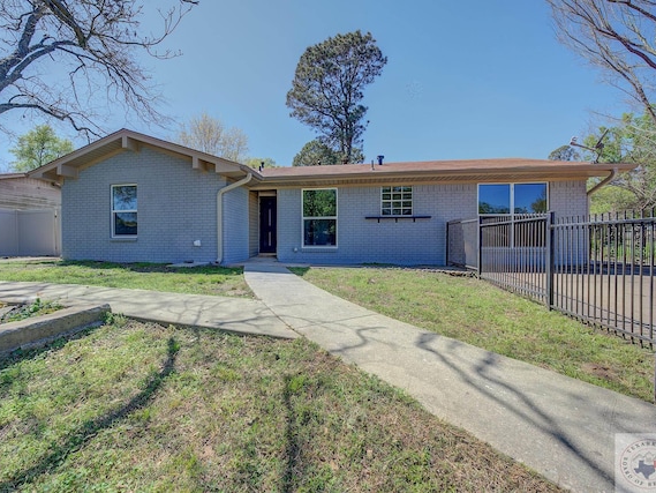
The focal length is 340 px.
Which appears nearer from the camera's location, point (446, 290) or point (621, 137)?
point (446, 290)

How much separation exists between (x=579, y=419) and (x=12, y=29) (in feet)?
36.3

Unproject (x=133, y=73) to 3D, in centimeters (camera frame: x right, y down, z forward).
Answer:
(-454, -402, 775)

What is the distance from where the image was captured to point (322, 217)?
11.2 meters

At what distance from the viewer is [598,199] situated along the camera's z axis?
2665 centimetres

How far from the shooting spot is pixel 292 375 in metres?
2.60

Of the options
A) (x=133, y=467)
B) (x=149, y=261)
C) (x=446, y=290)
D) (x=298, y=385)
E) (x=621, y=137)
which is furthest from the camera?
(x=621, y=137)

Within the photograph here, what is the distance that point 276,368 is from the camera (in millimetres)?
2712

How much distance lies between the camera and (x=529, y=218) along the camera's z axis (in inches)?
223

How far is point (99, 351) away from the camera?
303 cm

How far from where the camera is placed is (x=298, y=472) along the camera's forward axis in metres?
1.68

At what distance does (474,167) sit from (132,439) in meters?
10.1

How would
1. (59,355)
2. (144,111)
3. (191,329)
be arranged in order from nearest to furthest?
1. (59,355)
2. (191,329)
3. (144,111)

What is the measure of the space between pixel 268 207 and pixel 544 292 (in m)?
9.63

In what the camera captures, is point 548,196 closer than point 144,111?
No

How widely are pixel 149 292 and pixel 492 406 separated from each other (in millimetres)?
4959

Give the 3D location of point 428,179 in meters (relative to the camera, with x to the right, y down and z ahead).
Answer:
(2.97, -2.00, 10.39)

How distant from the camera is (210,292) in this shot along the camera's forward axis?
5.55m

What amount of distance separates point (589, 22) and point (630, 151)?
1395cm

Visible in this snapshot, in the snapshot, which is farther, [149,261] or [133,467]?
[149,261]

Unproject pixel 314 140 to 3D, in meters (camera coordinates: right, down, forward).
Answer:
(-1.12, -8.17, 26.33)

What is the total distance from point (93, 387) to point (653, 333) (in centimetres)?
485

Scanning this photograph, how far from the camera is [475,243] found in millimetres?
8324
